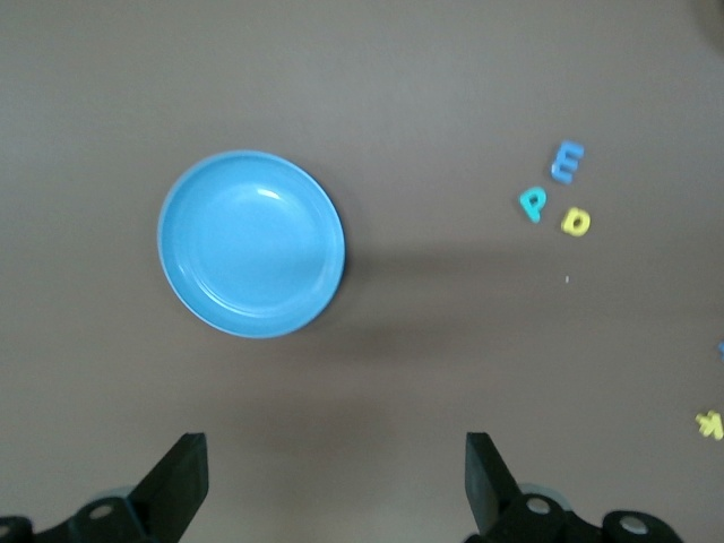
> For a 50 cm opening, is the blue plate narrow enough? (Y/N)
Y
